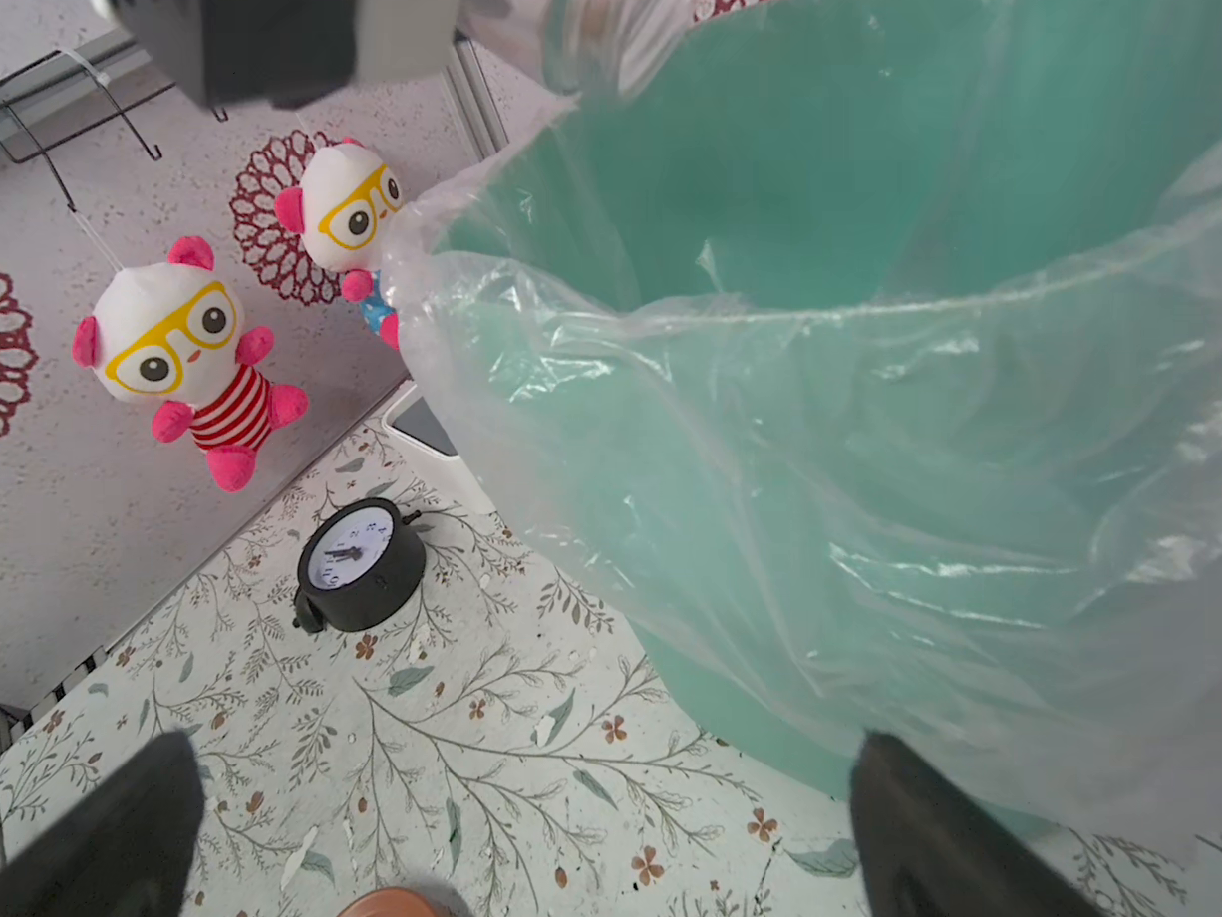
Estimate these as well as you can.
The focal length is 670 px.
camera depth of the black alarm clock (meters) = 0.48
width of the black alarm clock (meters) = 0.10
